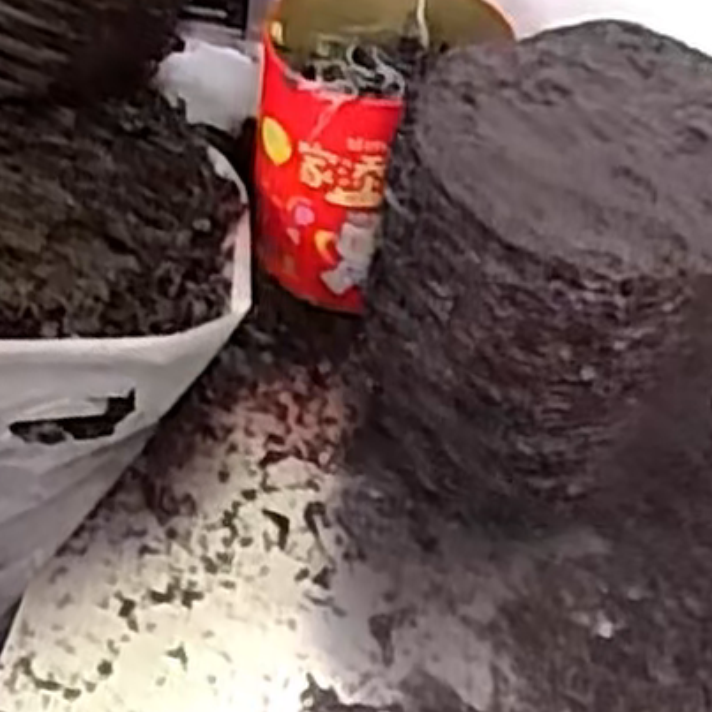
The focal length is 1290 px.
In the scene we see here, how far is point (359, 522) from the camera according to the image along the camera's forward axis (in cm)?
81.1

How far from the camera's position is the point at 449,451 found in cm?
78.0

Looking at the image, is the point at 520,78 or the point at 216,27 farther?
the point at 216,27

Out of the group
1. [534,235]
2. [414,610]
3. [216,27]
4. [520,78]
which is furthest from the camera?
[216,27]

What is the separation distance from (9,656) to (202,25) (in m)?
0.504

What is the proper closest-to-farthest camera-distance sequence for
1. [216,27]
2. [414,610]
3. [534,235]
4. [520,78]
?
[534,235], [520,78], [414,610], [216,27]

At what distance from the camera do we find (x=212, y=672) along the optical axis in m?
0.734

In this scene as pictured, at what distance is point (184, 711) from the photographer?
0.714 metres

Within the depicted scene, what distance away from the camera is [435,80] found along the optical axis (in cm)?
69.6

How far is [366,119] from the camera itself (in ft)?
2.649

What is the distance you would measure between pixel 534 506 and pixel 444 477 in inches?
2.23

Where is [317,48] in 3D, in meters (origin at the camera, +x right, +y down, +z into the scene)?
(-0.027, -0.219, 0.909)

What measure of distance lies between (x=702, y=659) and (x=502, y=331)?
24.4 cm

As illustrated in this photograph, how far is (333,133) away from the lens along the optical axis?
2.695 ft

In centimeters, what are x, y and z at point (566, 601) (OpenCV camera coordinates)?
(12.5, 14.6, 79.2)

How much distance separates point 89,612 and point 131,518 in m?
0.069

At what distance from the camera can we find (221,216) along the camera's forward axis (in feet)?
2.802

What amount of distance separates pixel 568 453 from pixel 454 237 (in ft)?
0.524

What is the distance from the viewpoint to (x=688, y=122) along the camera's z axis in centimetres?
69.8

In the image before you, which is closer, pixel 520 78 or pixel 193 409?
pixel 520 78

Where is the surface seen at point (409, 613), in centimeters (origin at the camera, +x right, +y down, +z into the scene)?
(3.1, 15.1, 77.5)

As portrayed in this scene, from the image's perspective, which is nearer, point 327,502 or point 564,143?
point 564,143

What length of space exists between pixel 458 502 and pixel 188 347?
0.636 ft
